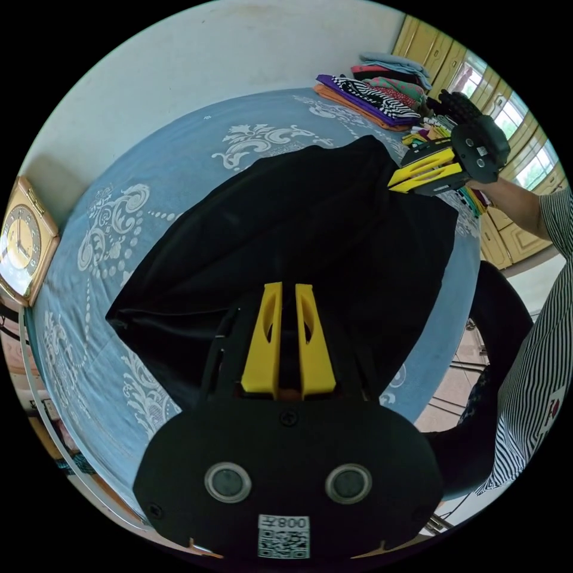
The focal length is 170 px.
need distance the spot seen at column 310, row 239 to the blue patterned bedsheet seen at column 149, row 197
(in mm) Answer in a sentence.
Answer:
The real-world distance between the spot seen at column 310, row 239 and the blue patterned bedsheet seen at column 149, row 197 is approximately 439 millimetres.
What's the z-distance of the spot seen at column 310, row 239 from the camera in mm? Answer in a sentence.
Answer:
The spot seen at column 310, row 239 is at a depth of 292 millimetres.
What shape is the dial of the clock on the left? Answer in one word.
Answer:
Round
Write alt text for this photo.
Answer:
Fisheye view of two grippers with yellow fingers around a black cloth spread on a blue patterned bed.
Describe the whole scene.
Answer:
A piece of black fabric is spread out on a bed with a blue sheet patterned in white, and a gripper with yellow fingers points towards it from the bottom of the view. On the right, a person in a striped top holds another gripper with yellow fingers at the cloth. A stack of folded fabrics sits at the back of the bed, with a clock on the left and wooden cabinets on the right.
